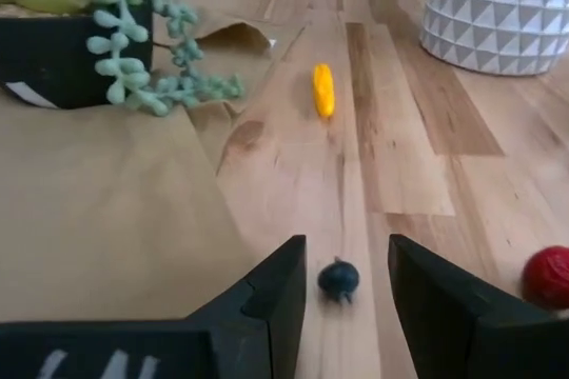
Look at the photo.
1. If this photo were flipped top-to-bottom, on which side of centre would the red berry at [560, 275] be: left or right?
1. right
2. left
1
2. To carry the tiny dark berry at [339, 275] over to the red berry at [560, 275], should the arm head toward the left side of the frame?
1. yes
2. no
2
